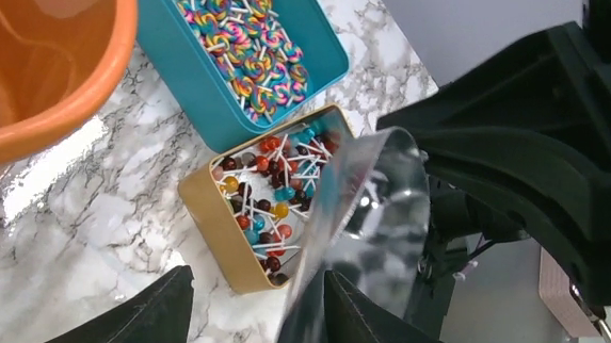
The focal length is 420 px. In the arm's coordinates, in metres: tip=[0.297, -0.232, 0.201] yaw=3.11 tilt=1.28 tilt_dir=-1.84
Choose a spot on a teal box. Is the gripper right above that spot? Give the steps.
Teal box: pixel (187, 67)
Going straight down, the gripper lands at: (98, 321)
Offset right in the picture ≈ 0.031 m
Offset up in the picture ≈ 0.199 m
Picture right, in the arm's axes = (cos(yaw), sin(yaw)) = (cos(3.11), sin(3.11)) = (-1.000, 0.032)
Picture up, in the arm's axes = (-sin(yaw), cos(yaw)) = (-0.032, -1.000)
Move = offset right · picture right + offset up · picture up = 0.031 · (-1.000, 0.032) + 0.199 · (-0.032, -1.000) = (-0.037, -0.198) m
New position = tip + move = (0.297, -0.232) + (-0.037, -0.198) = (0.260, -0.430) m
Distance to move = √((-0.037)² + (-0.198)²) = 0.201 m
Lined up (within 0.02 m)? 0.201 ≥ 0.02, so no
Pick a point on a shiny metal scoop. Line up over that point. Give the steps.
Shiny metal scoop: pixel (367, 226)
Going straight down, the gripper lands at: (98, 321)
Offset right in the picture ≈ 0.037 m
Offset up in the picture ≈ 0.022 m
Picture right, in the arm's axes = (cos(yaw), sin(yaw)) = (cos(3.11), sin(3.11)) = (-1.000, 0.032)
Picture up, in the arm's axes = (-sin(yaw), cos(yaw)) = (-0.032, -1.000)
Move = offset right · picture right + offset up · picture up = 0.037 · (-1.000, 0.032) + 0.022 · (-0.032, -1.000) = (-0.038, -0.021) m
New position = tip + move = (0.297, -0.232) + (-0.038, -0.021) = (0.259, -0.253) m
Distance to move = √((-0.038)² + (-0.021)²) = 0.043 m
Lined up to begin with (within 0.02 m)? 0.043 ≥ 0.02, so no
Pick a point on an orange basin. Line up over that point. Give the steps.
Orange basin: pixel (39, 35)
Going straight down, the gripper lands at: (98, 321)
Offset right in the picture ≈ -0.075 m
Offset up in the picture ≈ 0.130 m
Picture right, in the arm's axes = (cos(yaw), sin(yaw)) = (cos(3.11), sin(3.11)) = (-1.000, 0.032)
Picture up, in the arm's axes = (-sin(yaw), cos(yaw)) = (-0.032, -1.000)
Move = offset right · picture right + offset up · picture up = -0.075 · (-1.000, 0.032) + 0.130 · (-0.032, -1.000) = (0.071, -0.132) m
New position = tip + move = (0.297, -0.232) + (0.071, -0.132) = (0.368, -0.364) m
Distance to move = √(0.071² + (-0.132)²) = 0.150 m
Lined up to begin with (within 0.02 m)? 0.150 ≥ 0.02, so no
